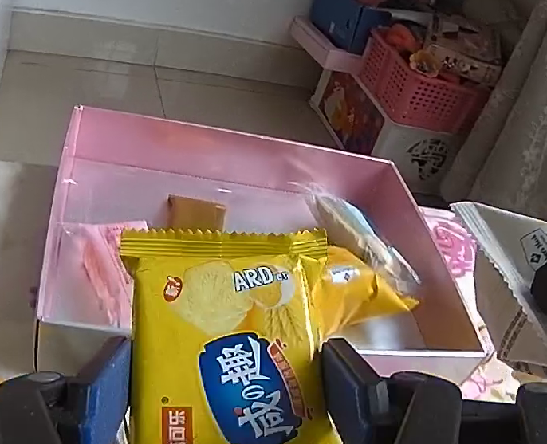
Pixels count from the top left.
Input: distance from camera to the spot at <533, 430> (centimetres)? Digits only.
Output: 8.1
Input: Less than 80 cm between the lens and the spot at <420, 25>?
Output: no
Input: Which is closest to the camera between the spot at <204, 9> and the spot at <130, 177>?
Output: spot at <130, 177>
